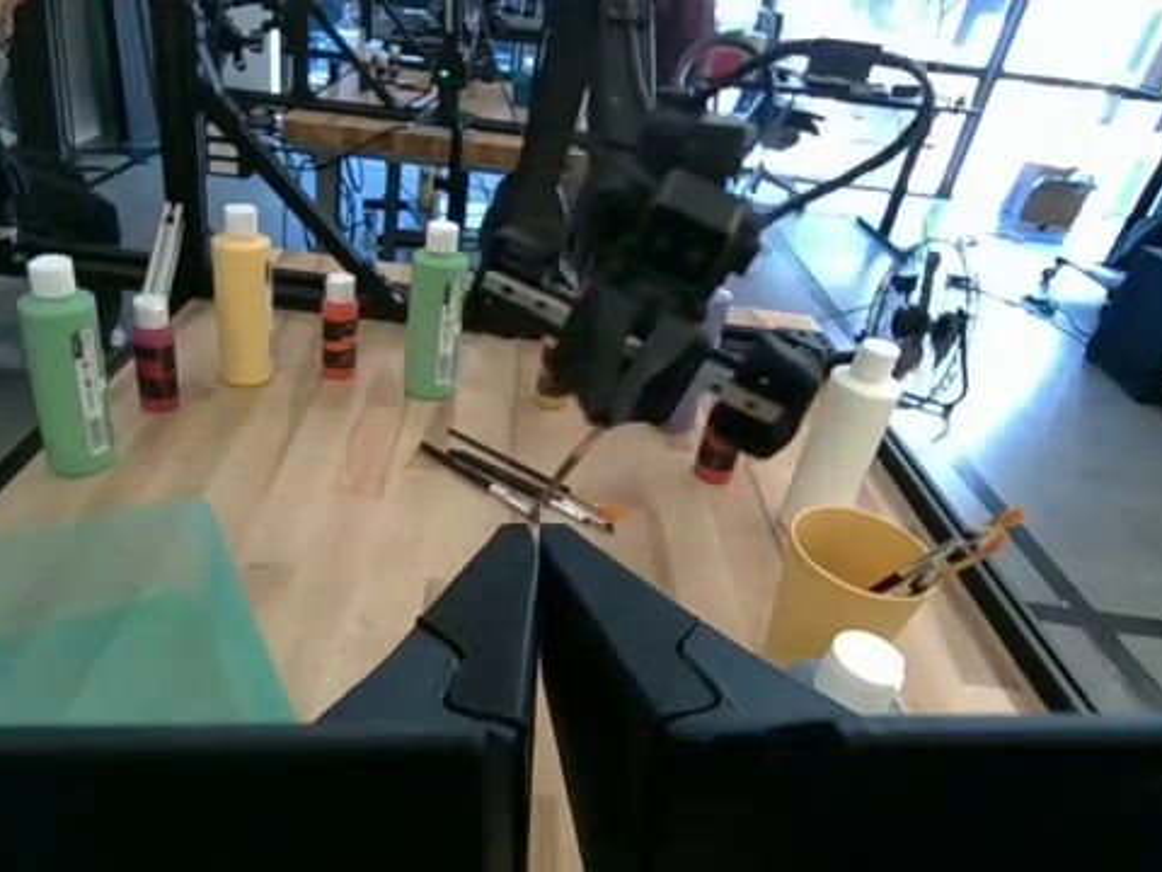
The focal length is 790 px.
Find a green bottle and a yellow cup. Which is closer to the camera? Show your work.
Green bottle: pixel (59, 323), depth: about 53.4 cm
Yellow cup: pixel (850, 546), depth: about 47.7 cm
Comparison: 47.7 < 53.4
Closer to the camera: yellow cup
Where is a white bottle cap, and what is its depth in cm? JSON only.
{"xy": [860, 677], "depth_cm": 28.3}
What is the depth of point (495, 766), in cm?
3.7
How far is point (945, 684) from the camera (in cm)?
50.5
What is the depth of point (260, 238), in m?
0.676
